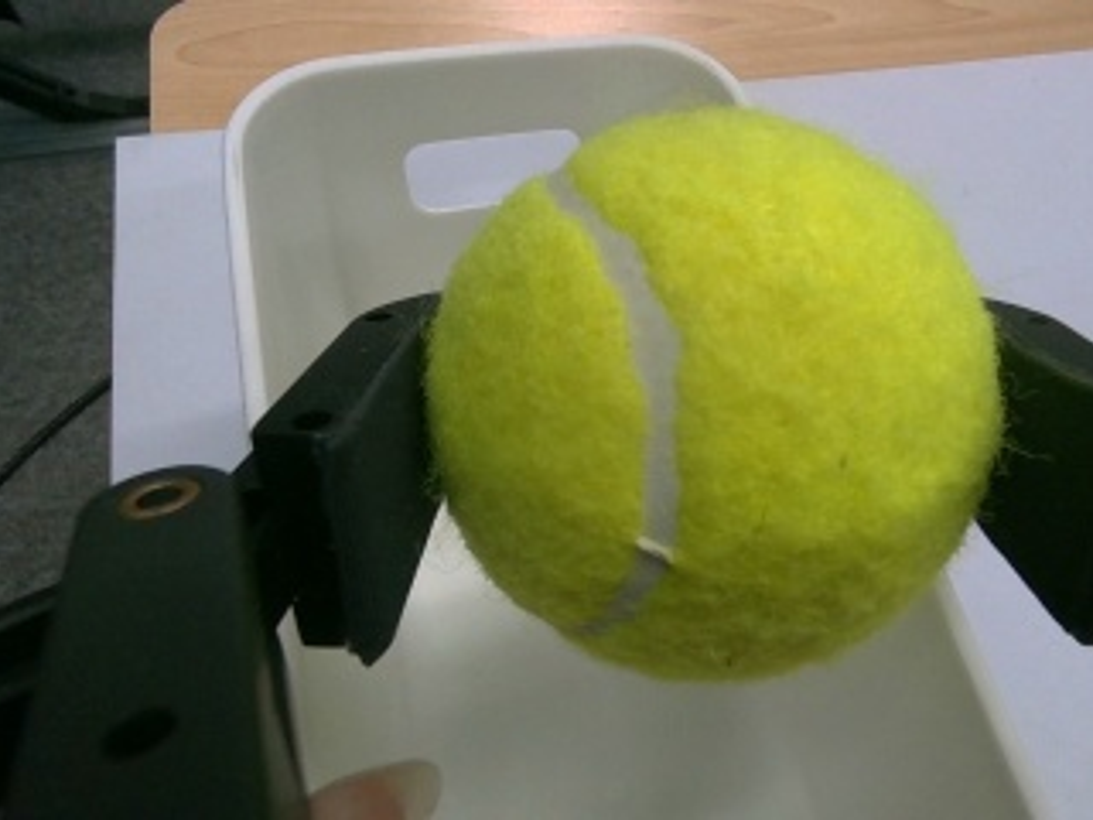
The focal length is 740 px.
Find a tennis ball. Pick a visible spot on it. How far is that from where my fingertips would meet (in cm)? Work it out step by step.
Where the fingertips would meet: at (681, 378), depth ≈ 10.8 cm
Tennis ball: at (715, 401), depth ≈ 7.3 cm
Forward = object depth − fingertip depth = 7.3 − 10.8 = -3.5 cm
Right of the fingertips ≈ 0.2 cm
Down from the fingertips ≈ 0.4 cm
Straight-line distance = √(forward² + right² + down²) = √((-3.5)² + 0.2² + 0.4²) = 3.5 cm
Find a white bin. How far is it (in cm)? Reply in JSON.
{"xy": [561, 739], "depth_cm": 18.0}
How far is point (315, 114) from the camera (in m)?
0.149
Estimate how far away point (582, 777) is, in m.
0.177
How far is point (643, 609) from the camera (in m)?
0.081
